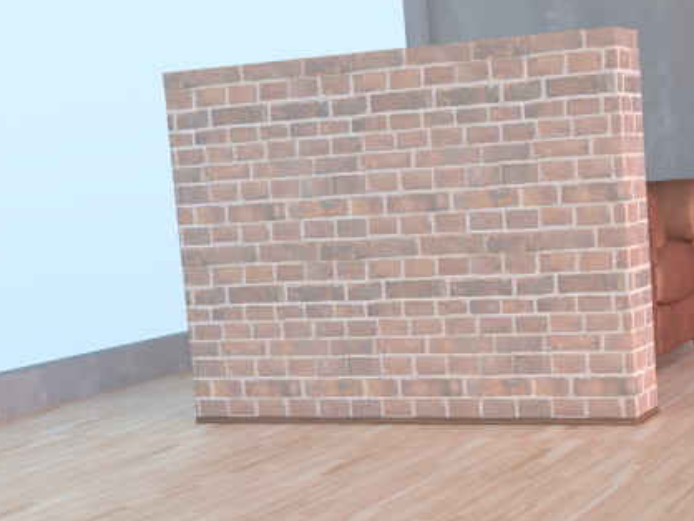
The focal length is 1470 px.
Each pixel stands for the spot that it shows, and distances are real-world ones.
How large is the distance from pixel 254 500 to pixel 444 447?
650mm

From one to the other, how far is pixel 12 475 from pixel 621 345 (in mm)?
1648

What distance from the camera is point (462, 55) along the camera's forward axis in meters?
4.06

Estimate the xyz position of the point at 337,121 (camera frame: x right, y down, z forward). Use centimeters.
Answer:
(-2, -39, 426)

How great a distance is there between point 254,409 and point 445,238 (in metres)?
0.83

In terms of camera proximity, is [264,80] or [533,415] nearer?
[533,415]

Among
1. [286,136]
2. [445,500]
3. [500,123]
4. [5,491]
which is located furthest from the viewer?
[286,136]

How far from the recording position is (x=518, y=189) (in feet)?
13.2

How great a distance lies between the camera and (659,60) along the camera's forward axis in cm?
749

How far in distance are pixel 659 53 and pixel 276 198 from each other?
12.1ft

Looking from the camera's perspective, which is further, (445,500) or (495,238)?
(495,238)

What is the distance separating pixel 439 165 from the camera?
4121 mm

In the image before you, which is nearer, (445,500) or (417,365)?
(445,500)

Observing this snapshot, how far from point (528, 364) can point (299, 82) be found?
3.43 ft

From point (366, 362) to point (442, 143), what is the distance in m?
0.68

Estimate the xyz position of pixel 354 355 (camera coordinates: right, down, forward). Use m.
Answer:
(0.02, 0.28, 4.30)

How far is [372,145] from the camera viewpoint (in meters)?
4.21

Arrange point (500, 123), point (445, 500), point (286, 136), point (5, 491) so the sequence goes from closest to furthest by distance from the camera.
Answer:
point (445, 500), point (5, 491), point (500, 123), point (286, 136)

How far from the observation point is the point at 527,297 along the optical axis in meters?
4.03

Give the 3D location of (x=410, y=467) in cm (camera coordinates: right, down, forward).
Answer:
(16, 51, 360)

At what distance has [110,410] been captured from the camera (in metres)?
5.00

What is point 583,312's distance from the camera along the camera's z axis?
13.0 ft

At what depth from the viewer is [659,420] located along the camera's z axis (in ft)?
12.9
